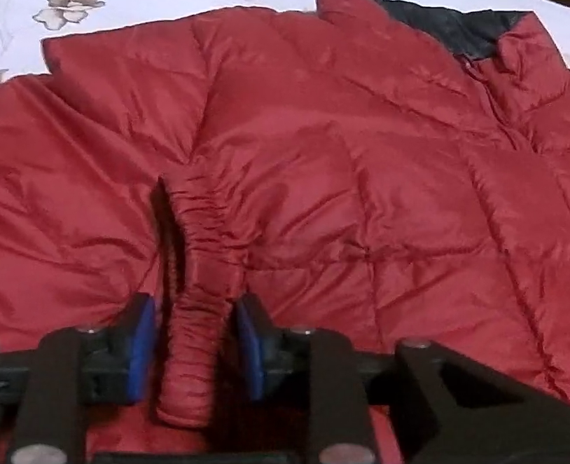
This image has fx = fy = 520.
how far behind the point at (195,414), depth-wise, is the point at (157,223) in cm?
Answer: 3.9 cm.
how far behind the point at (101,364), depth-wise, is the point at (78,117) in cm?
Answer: 8.8 cm.
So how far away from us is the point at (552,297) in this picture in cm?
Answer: 19.1 cm.
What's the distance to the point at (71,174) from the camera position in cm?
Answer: 17.2 cm.
